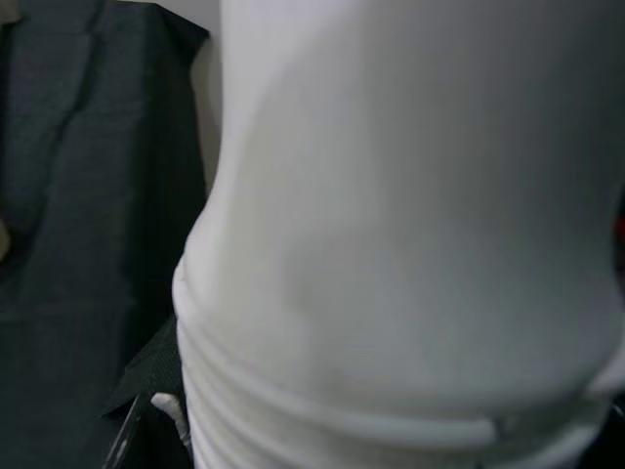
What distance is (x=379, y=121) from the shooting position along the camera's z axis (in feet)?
0.154

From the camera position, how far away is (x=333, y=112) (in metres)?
0.048

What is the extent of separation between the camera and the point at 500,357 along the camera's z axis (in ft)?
0.174

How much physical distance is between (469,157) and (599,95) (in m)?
0.017

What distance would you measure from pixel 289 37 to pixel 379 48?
1.2 cm

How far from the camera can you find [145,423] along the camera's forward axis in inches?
2.47

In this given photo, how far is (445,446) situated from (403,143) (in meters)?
0.038

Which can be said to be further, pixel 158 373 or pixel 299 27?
pixel 158 373

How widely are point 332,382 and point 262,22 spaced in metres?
0.048

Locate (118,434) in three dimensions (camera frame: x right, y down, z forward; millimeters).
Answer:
(-30, 31, 60)

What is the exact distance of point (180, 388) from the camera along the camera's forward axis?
65 mm

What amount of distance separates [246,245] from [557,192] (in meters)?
0.044

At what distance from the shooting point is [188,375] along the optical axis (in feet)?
0.210

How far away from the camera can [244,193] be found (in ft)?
0.202

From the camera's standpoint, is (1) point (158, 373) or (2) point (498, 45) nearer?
(2) point (498, 45)

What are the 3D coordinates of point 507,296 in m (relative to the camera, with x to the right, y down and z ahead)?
(0.025, 0.009, 0.053)

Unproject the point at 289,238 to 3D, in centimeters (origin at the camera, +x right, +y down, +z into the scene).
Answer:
(-0.4, 0.1, 5.9)

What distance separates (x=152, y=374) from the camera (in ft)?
0.220

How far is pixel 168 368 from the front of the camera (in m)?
0.067
